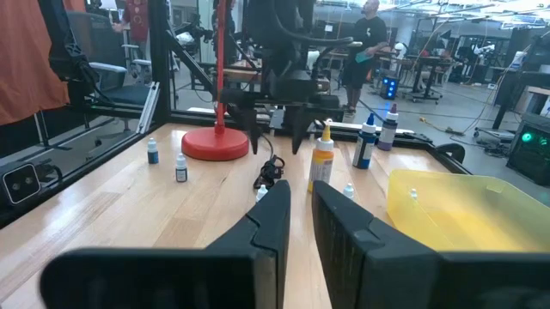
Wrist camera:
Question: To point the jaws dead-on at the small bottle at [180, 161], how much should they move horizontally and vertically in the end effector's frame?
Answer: Left 17.7 centimetres, then down 12.6 centimetres.

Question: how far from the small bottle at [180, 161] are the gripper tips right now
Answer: 41.8 centimetres.

